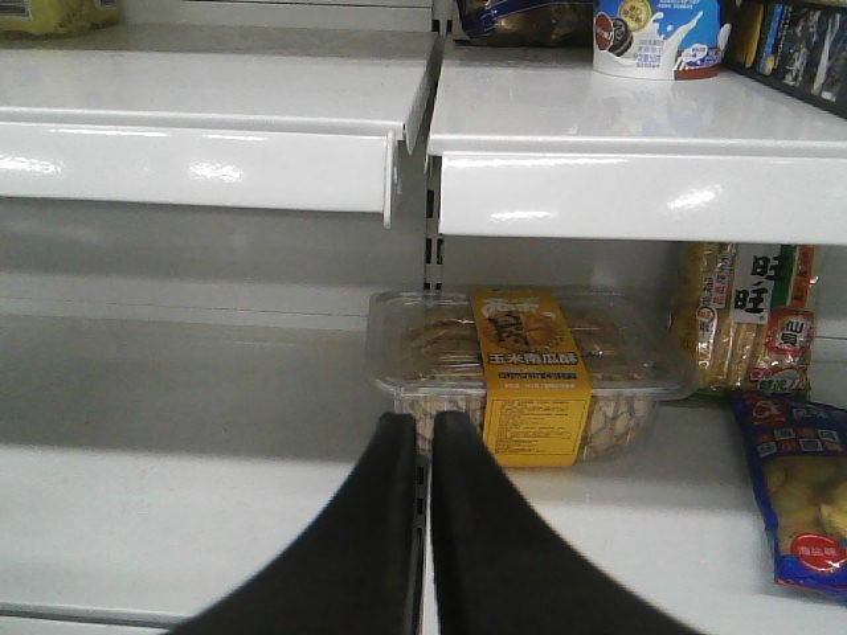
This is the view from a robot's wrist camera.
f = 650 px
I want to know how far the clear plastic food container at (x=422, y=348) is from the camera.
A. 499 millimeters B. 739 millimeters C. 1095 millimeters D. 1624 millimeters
A
